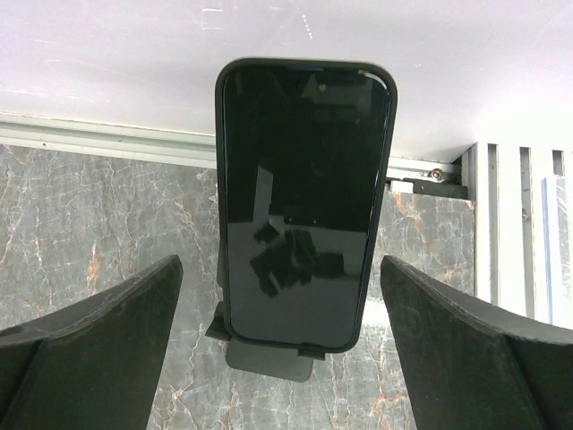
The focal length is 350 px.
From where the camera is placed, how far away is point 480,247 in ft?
0.998

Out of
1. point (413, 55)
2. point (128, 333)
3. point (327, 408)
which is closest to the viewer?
point (128, 333)

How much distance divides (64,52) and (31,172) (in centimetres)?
12.5

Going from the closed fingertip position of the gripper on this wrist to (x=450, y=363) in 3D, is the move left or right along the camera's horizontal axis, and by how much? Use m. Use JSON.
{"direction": "right", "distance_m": 0.044}

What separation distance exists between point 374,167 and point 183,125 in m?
0.271

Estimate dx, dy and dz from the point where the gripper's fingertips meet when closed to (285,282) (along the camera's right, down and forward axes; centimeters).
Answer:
(0.2, 1.3, 3.0)

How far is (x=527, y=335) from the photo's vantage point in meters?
0.067

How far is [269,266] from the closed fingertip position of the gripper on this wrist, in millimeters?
28

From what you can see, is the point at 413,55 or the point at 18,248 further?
the point at 18,248

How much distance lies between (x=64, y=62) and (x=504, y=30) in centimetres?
32.0

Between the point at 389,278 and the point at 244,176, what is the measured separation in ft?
0.249

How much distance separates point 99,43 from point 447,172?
13.17 inches

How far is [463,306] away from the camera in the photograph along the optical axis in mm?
90

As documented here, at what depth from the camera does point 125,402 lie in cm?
9.8

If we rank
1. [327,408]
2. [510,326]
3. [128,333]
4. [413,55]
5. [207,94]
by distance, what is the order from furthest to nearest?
[207,94] > [327,408] > [413,55] > [128,333] > [510,326]

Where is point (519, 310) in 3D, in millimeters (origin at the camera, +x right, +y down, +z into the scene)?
(197, 79, 291)

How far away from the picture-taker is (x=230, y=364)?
28.1 centimetres

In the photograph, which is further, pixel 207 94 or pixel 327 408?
pixel 207 94

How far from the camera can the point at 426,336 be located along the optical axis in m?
0.102

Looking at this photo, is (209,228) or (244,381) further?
(209,228)

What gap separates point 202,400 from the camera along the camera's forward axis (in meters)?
0.279

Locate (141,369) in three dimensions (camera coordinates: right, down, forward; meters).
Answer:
(-0.045, 0.048, 0.109)

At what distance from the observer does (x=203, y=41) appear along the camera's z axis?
240 millimetres

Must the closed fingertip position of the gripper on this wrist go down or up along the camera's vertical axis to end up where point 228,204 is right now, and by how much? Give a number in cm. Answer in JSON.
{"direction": "up", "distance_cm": 2.6}

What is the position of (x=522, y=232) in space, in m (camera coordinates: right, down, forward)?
(0.210, 0.015, 0.306)

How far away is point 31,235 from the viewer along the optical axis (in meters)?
0.315

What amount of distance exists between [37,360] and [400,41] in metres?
0.235
